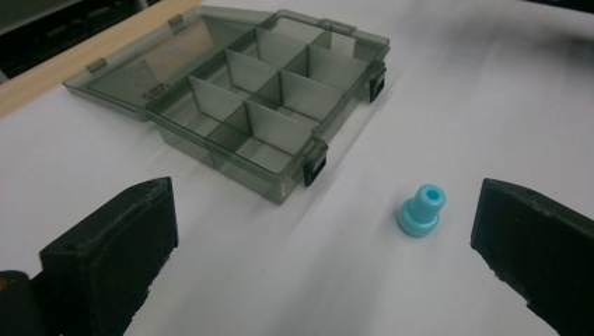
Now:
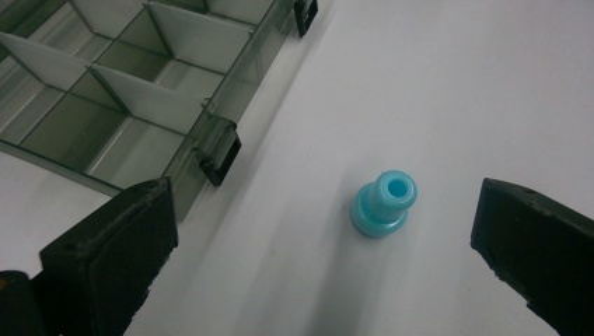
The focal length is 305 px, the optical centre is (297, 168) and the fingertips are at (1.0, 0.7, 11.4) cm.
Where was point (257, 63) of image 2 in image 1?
[342, 114]
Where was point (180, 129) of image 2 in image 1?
[286, 149]
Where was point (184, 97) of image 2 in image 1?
[298, 123]
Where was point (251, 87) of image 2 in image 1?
[335, 130]
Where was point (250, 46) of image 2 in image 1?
[342, 101]
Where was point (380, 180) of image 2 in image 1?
[422, 188]
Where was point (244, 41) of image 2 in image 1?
[338, 98]
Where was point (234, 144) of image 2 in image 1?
[323, 161]
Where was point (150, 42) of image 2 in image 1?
[273, 94]
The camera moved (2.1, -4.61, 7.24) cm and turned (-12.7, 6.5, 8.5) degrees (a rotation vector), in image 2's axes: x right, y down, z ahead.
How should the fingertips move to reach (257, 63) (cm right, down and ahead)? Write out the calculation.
Match in image 1: (342, 114)
Lens distortion: small
Corrected for the turn = (342, 114) rotated by (12.7, -6.5, -8.5) degrees = (295, 37)
Shift in x = 295 - 257 = 38 px
Pixels from centre = 295 - 297 = -2 px
Depth = (focal length * move right - pixels from centre * move ahead) / shift = (305 * 2.1 - (-2) * 7.24) / 38 = (640.5 - (-14.48)) / 38 = 654.98 / 38 = 17.2 cm
Right of the camera = (x - centre x) * depth / focal length = (257 - 297) * 17.2 / 305 = -2.3 cm
Down from the camera = (y - centre y) * depth / focal length = (63 - 168) * 17.2 / 305 = -5.9 cm
Offset = (right, down, depth) - fingertips = (-2.3, -5.9, 17.2) - (1.0, 0.7, 11.4) = (-3.3, -6.6, 5.8) cm
Is that point where the fingertips would close? no
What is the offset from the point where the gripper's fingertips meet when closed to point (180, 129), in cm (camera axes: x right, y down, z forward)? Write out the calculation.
Match in image 1: (286, 149)
Lens distortion: small
Corrected for the turn = (286, 149) rotated by (12.7, -6.5, -8.5) degrees = (242, 83)
Shift in x = 242 - 180 = 62 px
Pixels from centre = 242 - 297 = -55 px
Depth = (focal length * move right - pixels from centre * move ahead) / shift = (305 * 2.1 - (-55) * 7.24) / 62 = (640.5 - (-398.2)) / 62 = 1038.7 / 62 = 16.8 cm
Right of the camera = (x - centre x) * depth / focal length = (180 - 297) * 16.8 / 305 = -6.4 cm
Down from the camera = (y - centre y) * depth / focal length = (129 - 168) * 16.8 / 305 = -2.1 cm
Offset = (right, down, depth) - fingertips = (-6.4, -2.1, 16.8) - (1.0, 0.7, 11.4) = (-7.4, -2.8, 5.4) cm
Is that point where the fingertips would close? no
